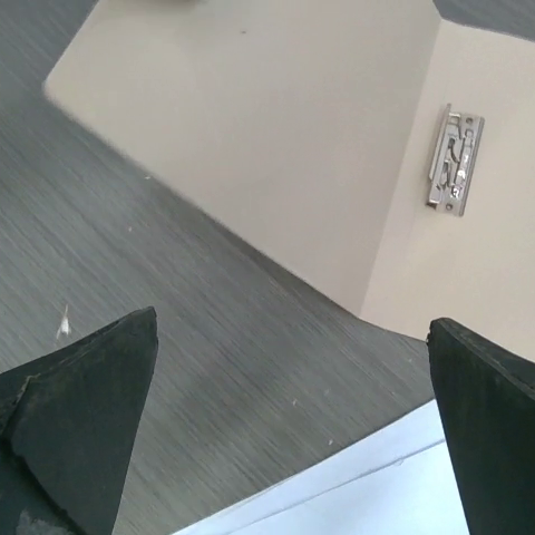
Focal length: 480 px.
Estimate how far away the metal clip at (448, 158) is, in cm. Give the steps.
Actual size ≈ 3.2 cm
Opposite edges: (435, 156), (473, 164)
Size in pixels = sqrt((473 - 435)^2 + (164 - 156)^2) = 39 px
Depth = focal length * actual size / size in pixels = 480 * 3.2 / 39 = 39.4 cm
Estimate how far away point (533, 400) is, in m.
0.081
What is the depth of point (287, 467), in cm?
30.8
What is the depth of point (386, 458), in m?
0.312
